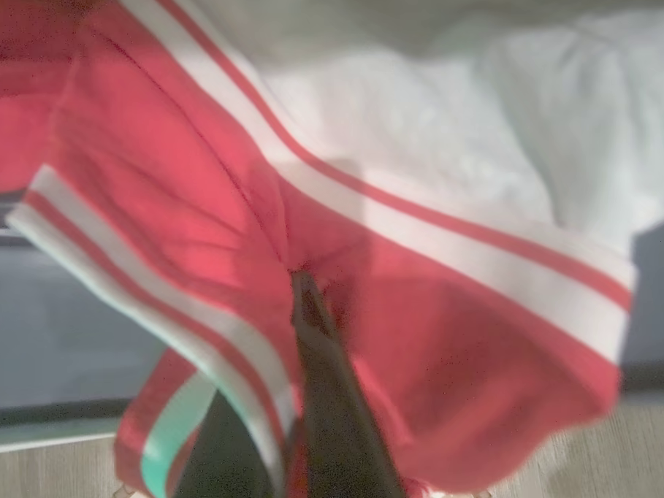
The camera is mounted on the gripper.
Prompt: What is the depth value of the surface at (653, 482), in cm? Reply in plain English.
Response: Roughly 47.0cm.

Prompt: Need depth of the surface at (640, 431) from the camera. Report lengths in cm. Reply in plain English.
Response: Its depth is about 48.5cm.

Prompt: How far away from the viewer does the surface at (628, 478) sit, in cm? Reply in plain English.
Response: The depth is 46.6cm.

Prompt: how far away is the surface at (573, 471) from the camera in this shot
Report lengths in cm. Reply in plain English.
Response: Maybe 45.6cm.

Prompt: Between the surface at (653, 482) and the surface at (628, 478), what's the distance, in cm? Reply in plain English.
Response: 4.0cm or so.

